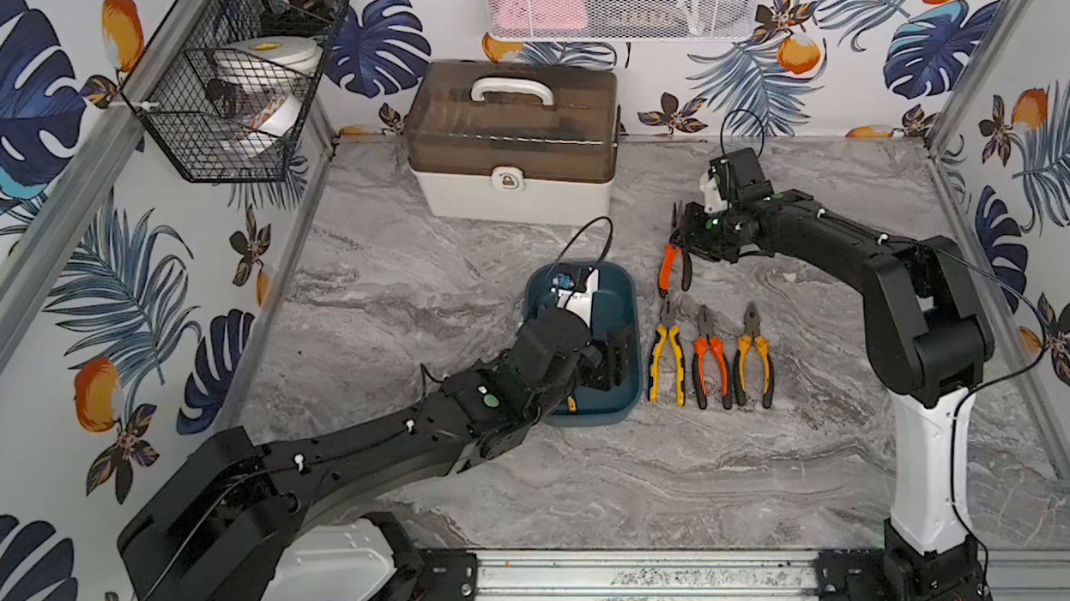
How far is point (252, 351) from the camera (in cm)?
100.6
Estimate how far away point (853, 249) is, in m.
0.631
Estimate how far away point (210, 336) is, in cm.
92.2
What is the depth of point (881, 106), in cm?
120.4
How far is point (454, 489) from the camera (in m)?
0.844
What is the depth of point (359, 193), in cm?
115.8
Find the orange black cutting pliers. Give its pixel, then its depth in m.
(752, 335), 0.960 m
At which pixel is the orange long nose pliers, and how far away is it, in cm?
(702, 344), 95.7 cm
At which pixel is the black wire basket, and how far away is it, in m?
(230, 82), 0.826 m
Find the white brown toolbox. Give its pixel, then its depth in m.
(525, 142), 0.924 m
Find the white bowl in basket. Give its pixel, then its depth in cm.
(252, 80), 81.9 cm
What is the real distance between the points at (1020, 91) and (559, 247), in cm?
79.1
